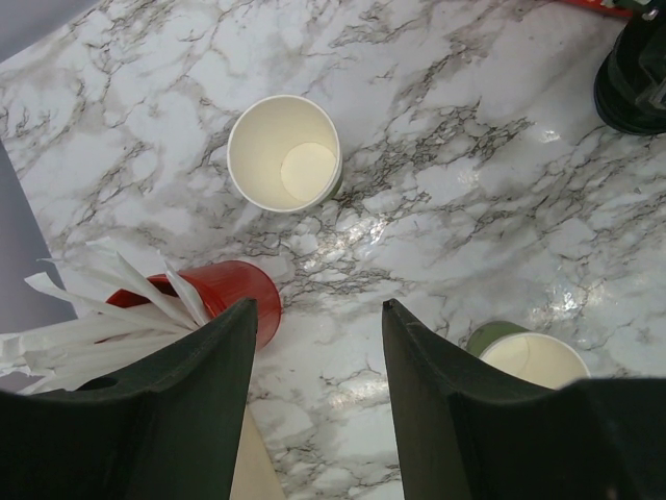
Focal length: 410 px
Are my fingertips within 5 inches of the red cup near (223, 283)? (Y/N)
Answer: N
